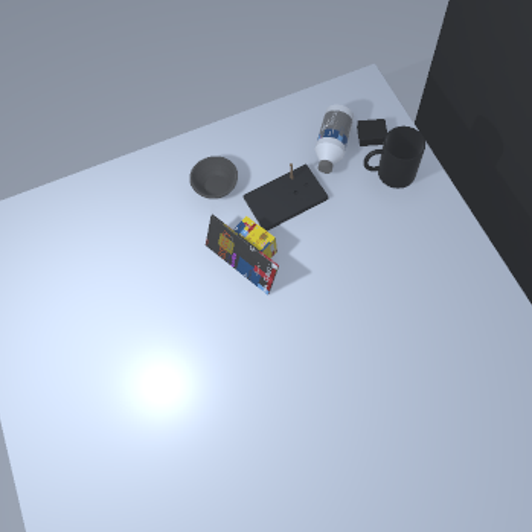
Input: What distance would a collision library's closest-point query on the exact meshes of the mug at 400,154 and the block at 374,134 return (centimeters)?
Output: 3.1 cm
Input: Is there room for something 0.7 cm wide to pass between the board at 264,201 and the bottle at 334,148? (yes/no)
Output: yes
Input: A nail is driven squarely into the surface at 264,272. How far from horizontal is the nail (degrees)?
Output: 25°
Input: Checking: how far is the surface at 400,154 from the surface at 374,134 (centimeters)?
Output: 6.9 cm
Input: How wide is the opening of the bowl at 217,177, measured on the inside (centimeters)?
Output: 9.0 cm
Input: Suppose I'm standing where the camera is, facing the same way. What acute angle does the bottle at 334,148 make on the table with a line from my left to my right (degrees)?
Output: 75°
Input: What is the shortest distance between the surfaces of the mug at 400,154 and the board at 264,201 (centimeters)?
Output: 9.4 cm
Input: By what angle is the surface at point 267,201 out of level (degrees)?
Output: 0°
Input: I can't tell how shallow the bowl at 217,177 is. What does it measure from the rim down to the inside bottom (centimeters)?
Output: 3.4 cm
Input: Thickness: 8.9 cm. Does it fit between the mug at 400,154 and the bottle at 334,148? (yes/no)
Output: no
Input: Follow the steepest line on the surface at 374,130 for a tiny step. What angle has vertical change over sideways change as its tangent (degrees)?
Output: 2°
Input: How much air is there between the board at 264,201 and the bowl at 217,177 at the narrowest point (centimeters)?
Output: 2.3 cm
